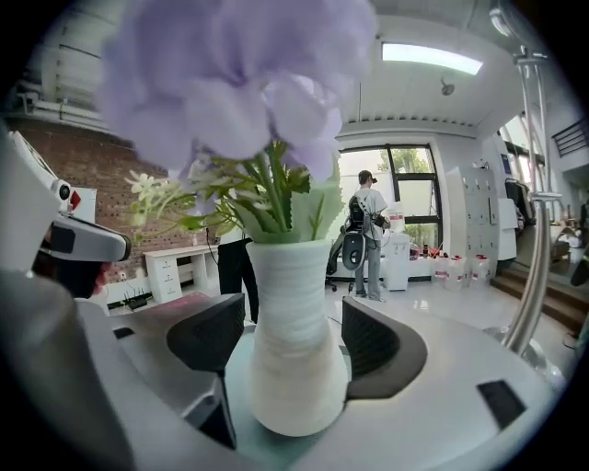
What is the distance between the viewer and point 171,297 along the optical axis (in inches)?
57.37

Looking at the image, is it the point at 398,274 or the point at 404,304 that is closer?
the point at 404,304

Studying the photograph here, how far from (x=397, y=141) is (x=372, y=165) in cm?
69.4

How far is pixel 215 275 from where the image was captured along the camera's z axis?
7.967ft

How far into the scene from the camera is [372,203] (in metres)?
1.43

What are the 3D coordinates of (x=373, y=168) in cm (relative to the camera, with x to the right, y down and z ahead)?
(152.2, -120.6, 231.4)

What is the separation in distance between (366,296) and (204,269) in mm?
2556

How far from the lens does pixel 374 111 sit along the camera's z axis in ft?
5.45

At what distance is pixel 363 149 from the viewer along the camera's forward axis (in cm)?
233.2

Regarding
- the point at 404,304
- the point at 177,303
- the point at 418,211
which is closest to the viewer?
the point at 177,303

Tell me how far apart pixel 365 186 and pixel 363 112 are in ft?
4.67

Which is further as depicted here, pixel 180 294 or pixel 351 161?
pixel 351 161

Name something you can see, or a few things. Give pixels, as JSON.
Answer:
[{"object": "white ribbed vase", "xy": [295, 340]}]

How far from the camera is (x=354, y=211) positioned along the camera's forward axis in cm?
155.5

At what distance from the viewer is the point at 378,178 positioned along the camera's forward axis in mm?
2286

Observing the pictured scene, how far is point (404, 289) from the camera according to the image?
5.411ft

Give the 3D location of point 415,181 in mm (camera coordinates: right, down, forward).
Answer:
(2304, -948, 2044)

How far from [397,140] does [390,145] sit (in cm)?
18.3
